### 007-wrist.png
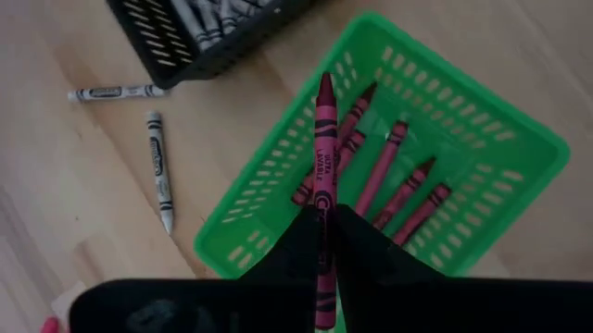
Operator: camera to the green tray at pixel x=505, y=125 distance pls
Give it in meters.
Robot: approx. 0.139 metres
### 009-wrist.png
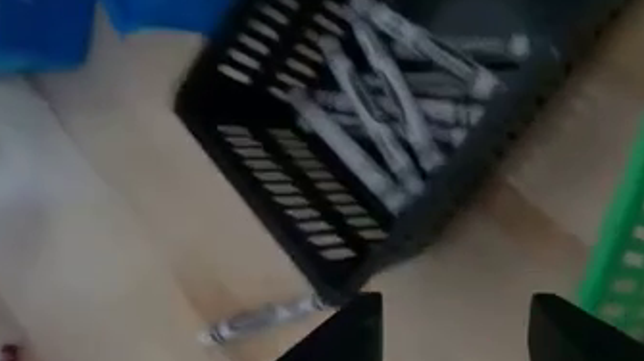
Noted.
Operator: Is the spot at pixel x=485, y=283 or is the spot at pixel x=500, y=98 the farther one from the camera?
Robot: the spot at pixel x=485, y=283
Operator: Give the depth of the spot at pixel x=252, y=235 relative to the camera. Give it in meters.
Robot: approx. 0.287 metres
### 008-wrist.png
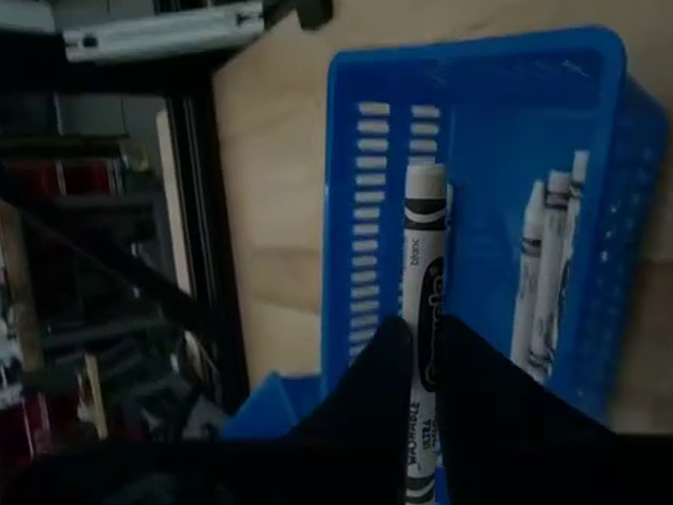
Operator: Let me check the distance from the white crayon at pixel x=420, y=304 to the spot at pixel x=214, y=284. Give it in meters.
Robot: approx. 0.366 metres
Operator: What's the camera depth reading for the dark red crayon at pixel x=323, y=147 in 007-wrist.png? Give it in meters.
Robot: approx. 0.101 metres
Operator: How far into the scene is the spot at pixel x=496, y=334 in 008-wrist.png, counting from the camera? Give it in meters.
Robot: approx. 0.204 metres
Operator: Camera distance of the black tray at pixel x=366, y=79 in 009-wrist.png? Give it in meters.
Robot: approx. 0.242 metres
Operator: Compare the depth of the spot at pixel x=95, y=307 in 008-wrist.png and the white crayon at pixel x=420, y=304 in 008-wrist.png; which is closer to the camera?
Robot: the white crayon at pixel x=420, y=304 in 008-wrist.png
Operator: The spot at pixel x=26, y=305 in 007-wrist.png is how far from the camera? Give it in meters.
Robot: approx. 0.258 metres
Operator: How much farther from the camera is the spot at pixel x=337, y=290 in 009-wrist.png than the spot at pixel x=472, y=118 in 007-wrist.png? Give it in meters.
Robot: 0.035 metres
